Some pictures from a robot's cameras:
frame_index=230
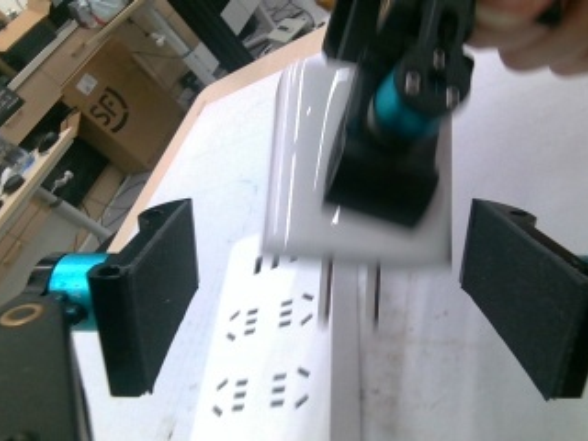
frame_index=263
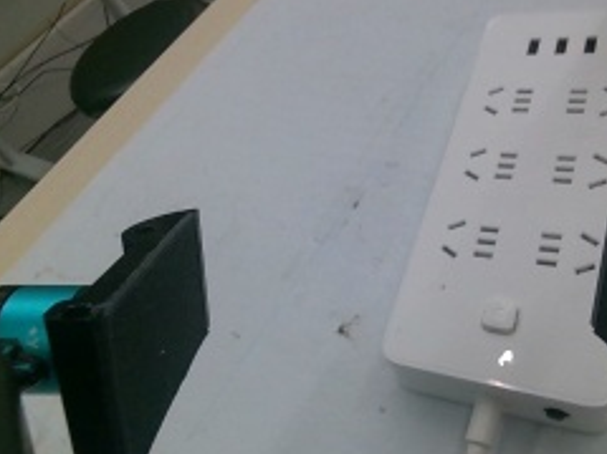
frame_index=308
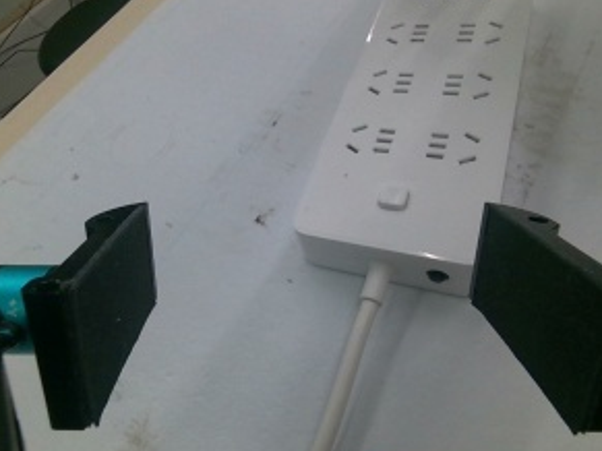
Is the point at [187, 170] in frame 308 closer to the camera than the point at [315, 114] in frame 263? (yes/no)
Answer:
Yes.
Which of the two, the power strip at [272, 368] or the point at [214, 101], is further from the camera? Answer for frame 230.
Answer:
The point at [214, 101].
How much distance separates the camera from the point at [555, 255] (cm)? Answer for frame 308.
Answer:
8.3 centimeters.
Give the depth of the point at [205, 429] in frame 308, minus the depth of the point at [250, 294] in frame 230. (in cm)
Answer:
-5.6 centimeters.
